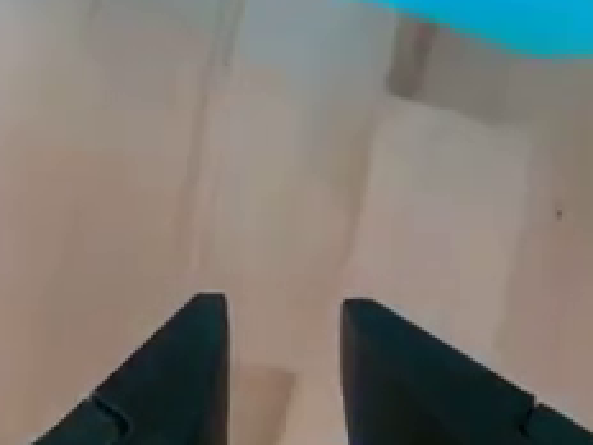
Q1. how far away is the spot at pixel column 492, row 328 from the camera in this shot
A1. 0.224 m

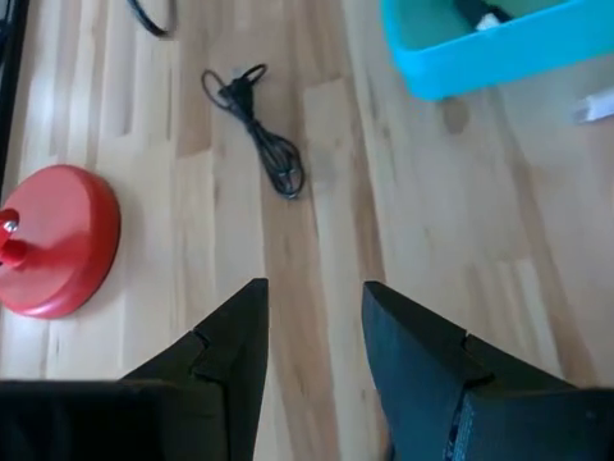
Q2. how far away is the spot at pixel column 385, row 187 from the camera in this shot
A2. 0.311 m

